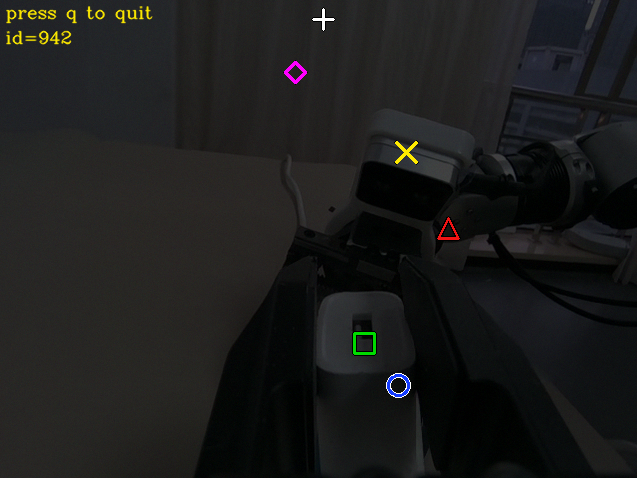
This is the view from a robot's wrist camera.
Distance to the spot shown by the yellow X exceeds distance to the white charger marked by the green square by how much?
about 8.3cm
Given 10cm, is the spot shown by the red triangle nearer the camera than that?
no
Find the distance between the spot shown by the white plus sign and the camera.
about 118.2cm
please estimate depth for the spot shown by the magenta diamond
about 124.0cm
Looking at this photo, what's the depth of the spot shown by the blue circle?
about 7.9cm
